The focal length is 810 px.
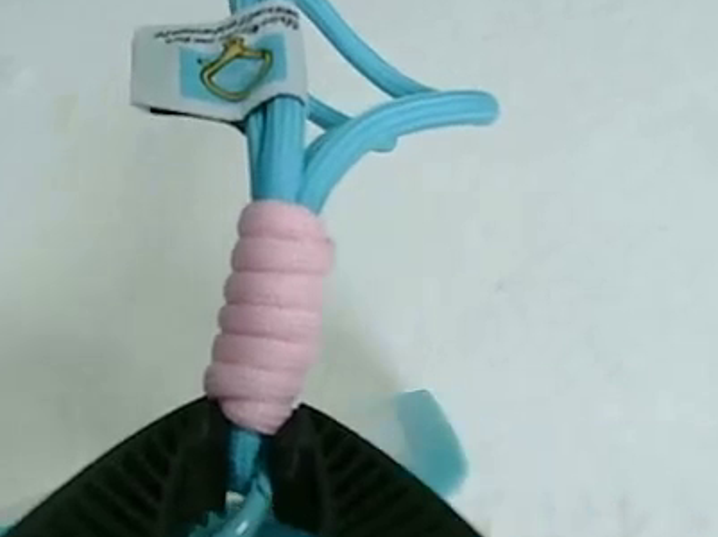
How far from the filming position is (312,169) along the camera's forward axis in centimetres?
14.0

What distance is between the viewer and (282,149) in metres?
0.14

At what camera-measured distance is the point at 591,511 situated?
0.29m

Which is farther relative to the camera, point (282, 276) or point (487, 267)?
point (487, 267)

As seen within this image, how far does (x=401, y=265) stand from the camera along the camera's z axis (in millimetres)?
340

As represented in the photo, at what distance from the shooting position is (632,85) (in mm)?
352

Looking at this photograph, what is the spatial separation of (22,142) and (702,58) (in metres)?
0.32

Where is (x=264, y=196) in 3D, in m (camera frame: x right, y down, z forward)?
(-0.016, -0.012, 0.137)

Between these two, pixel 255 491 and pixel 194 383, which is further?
pixel 194 383

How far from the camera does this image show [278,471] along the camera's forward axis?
0.412 feet

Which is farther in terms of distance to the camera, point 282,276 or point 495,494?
point 495,494

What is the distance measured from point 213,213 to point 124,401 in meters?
0.09

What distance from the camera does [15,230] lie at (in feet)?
1.26

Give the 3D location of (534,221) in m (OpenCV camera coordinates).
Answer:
(0.071, -0.019, 0.337)

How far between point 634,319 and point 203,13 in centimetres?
25.4

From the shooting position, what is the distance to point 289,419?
0.13m

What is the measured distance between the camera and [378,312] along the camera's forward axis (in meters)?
0.33

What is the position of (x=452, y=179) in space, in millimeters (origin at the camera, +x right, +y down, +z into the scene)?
(39, -38, 351)

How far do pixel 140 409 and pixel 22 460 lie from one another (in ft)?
0.19

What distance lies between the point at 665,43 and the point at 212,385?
0.29 m

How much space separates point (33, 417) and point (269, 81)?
0.861 feet
